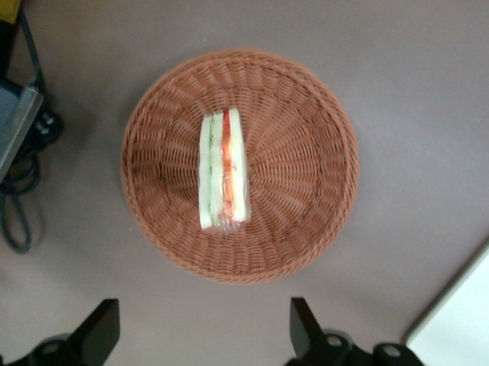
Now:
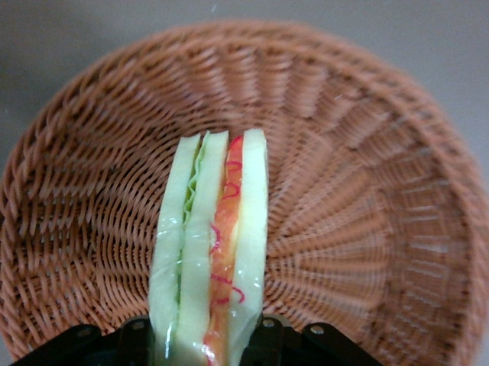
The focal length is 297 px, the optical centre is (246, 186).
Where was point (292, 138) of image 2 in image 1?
[255, 101]
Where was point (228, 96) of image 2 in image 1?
[219, 85]
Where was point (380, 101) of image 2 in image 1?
[287, 76]
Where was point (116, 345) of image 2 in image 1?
on the gripper
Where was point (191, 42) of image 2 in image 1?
[197, 65]
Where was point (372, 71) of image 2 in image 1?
[280, 63]
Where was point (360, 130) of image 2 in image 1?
[285, 91]
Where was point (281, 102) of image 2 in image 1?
[246, 84]
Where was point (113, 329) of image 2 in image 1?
[180, 218]
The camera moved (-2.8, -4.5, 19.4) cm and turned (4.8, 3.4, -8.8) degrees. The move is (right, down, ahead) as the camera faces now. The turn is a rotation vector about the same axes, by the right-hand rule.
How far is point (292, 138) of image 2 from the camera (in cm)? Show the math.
In image 1: (255, 101)
Lens distortion: small
Corrected for the turn = (255, 101) rotated by (-4.8, -3.4, 8.8) degrees = (248, 128)
Disparity in x = 248 − 292 = -44 px
Pixels from centre = 248 − 246 = 2 px
Depth = (focal length × move right − pixels from centre × move ahead) ÷ disparity = (297 × (-2.8) − 2 × 19.4) ÷ (-44) = (-831.6 − 38.8) ÷ (-44) = -870.4 ÷ (-44) = 19.8 cm
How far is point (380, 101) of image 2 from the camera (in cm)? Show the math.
In image 1: (287, 76)
Lens distortion: small
Corrected for the turn = (287, 76) rotated by (-4.8, -3.4, 8.8) degrees = (282, 110)
Disparity in x = 282 − 380 = -98 px
Pixels from centre = 282 − 246 = 36 px
Depth = (focal length × move right − pixels from centre × move ahead) ÷ disparity = (297 × (-2.8) − 36 × 19.4) ÷ (-98) = (-831.6 − 698.4) ÷ (-98) = -1530 ÷ (-98) = 15.6 cm
